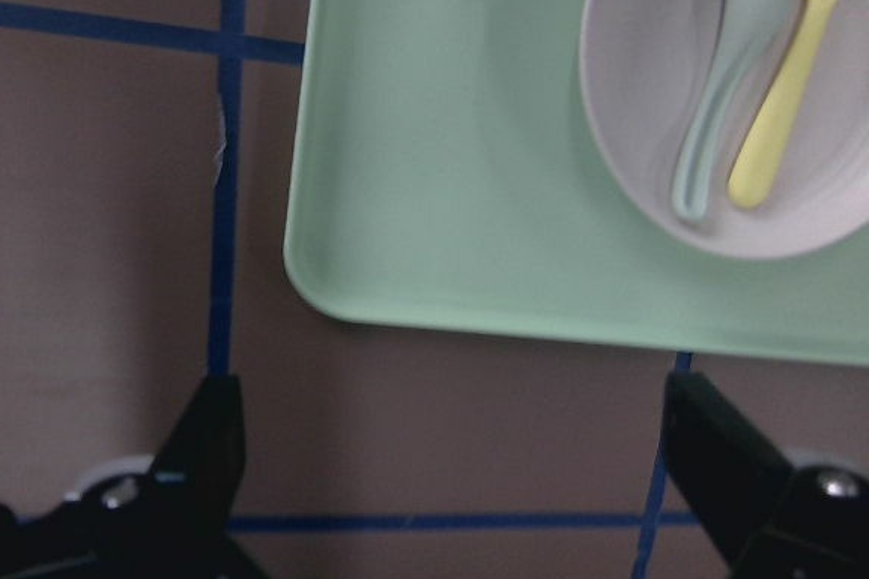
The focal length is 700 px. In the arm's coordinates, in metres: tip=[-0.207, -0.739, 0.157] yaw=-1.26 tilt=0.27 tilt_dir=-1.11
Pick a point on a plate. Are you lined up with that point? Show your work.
Plate: at (653, 6)
Spot straight below the gripper: (344, 258)
Offset right in the picture ≈ 0.136 m
Offset up in the picture ≈ 0.104 m
Picture right, in the arm's axes = (cos(yaw), sin(yaw)) = (cos(-1.26), sin(-1.26)) = (0.306, -0.952)
Picture up, in the arm's axes = (-sin(yaw), cos(yaw)) = (0.952, 0.306)
Move = offset right × picture right + offset up × picture up = 0.136 × (0.306, -0.952) + 0.104 × (0.952, 0.306) = (0.141, -0.098) m
New position = tip + move = (-0.207, -0.739) + (0.141, -0.098) = (-0.066, -0.837) m
Length of the move = √(0.141² + (-0.098)²) = 0.172 m
Lined up (within 0.02 m)? 0.172 ≥ 0.02, so no
